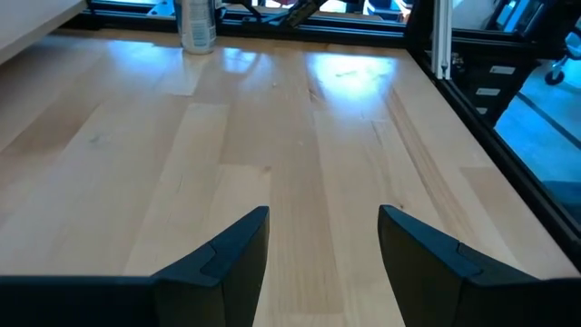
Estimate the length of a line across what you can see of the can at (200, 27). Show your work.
Physical span ~ 4.9 cm
Edge pixels: (178, 27), (215, 27)
Span in pixels = 215 - 178 = 37 px
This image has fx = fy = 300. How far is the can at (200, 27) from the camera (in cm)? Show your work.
Distance from the camera = focal length * physical span / span in pixels = 300 * 4.9 / 37 = 39.7 cm
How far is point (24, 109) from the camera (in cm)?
29.5
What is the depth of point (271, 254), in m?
0.21
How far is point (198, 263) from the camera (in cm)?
6.3
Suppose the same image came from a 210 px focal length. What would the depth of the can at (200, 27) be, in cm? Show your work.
Distance from the camera = focal length * physical span / span in pixels = 210 * 4.9 / 37 = 27.8 cm
